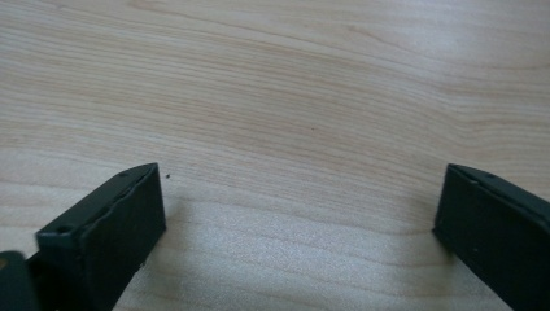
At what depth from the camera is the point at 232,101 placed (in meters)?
0.12

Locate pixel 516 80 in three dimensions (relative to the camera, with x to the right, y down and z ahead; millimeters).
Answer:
(108, -33, 125)

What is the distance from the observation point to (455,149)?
0.358ft

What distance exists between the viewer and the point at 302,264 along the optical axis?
90mm

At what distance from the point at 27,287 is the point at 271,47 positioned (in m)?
0.12

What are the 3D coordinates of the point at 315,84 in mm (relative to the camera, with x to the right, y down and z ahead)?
(18, -31, 124)

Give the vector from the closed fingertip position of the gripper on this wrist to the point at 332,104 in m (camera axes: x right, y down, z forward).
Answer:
(0.016, -0.028, 0.006)

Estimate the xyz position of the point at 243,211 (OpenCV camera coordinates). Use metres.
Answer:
(-0.011, 0.020, 0.097)

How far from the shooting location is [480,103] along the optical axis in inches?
4.70

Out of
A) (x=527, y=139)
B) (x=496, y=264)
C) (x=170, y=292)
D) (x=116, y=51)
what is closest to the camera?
(x=496, y=264)

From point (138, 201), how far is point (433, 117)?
11.3 cm

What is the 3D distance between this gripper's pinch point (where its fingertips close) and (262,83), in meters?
0.04

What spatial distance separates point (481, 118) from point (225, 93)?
10.8 cm

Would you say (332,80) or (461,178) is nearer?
(461,178)

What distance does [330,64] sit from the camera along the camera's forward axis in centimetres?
12.9

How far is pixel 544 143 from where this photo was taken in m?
0.11

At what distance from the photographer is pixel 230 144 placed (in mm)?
110

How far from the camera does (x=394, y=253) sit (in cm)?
9.1

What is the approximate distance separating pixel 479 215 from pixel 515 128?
69 millimetres

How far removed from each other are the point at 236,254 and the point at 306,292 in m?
0.03

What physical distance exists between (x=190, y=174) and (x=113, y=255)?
0.148 feet

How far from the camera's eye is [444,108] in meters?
0.12

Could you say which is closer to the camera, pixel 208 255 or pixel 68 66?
pixel 208 255

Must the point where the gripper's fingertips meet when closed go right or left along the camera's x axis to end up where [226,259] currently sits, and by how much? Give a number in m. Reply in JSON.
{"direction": "left", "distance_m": 0.024}

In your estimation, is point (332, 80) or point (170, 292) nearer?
point (170, 292)

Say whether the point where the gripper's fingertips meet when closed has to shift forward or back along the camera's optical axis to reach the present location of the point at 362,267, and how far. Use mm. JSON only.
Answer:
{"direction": "back", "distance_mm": 23}

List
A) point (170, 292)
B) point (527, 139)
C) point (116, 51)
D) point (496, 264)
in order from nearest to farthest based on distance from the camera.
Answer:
point (496, 264)
point (170, 292)
point (527, 139)
point (116, 51)
